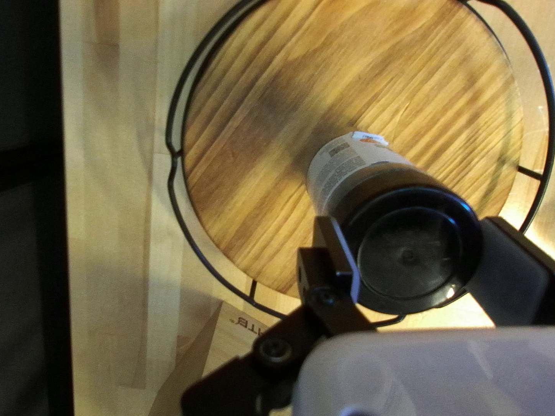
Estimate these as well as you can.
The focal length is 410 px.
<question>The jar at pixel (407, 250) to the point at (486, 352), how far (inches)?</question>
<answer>3.1 inches</answer>
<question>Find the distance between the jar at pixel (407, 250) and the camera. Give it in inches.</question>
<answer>6.2 inches</answer>
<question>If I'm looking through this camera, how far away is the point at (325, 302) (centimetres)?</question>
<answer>11.3 centimetres</answer>
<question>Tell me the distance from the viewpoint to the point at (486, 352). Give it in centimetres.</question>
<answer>8.0 centimetres</answer>
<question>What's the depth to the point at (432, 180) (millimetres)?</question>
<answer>161 millimetres</answer>
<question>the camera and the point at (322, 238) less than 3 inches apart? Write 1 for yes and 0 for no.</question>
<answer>0</answer>
